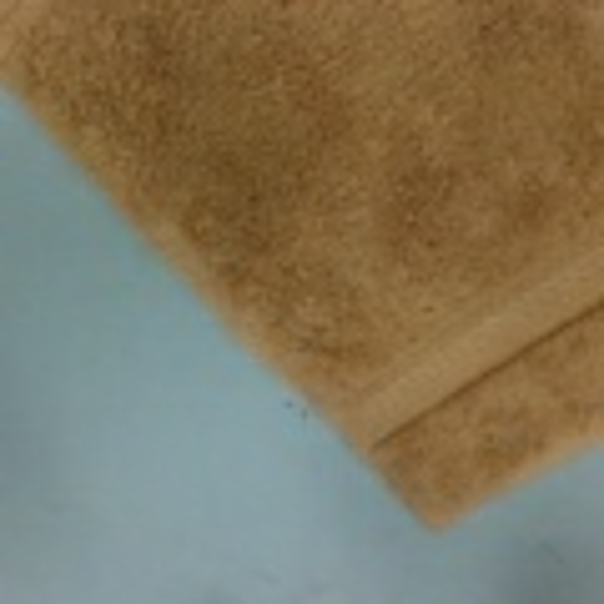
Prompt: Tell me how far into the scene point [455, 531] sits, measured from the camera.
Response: about 34.0 centimeters

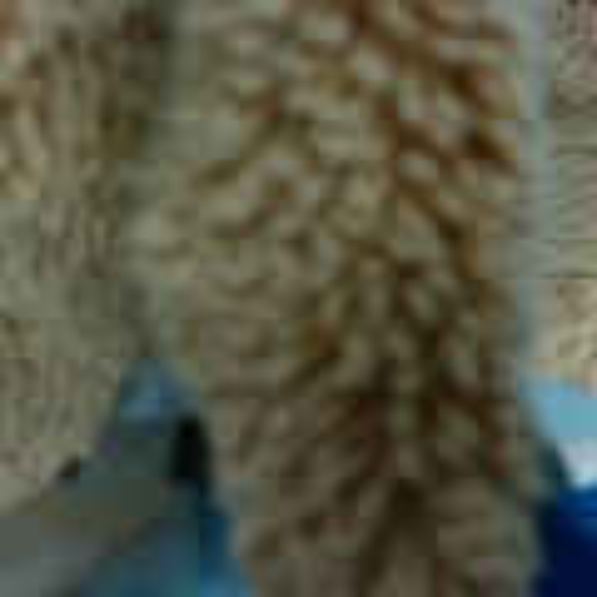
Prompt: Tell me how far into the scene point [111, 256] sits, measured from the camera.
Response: about 9.4 centimeters

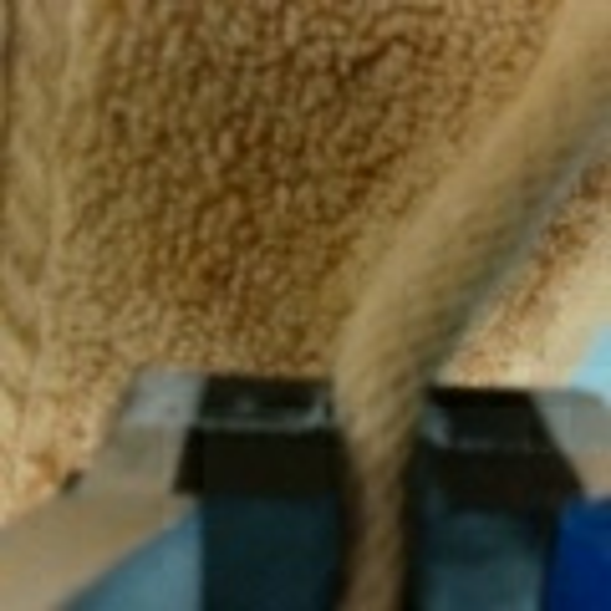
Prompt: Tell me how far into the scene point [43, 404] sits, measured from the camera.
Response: about 13.2 centimeters

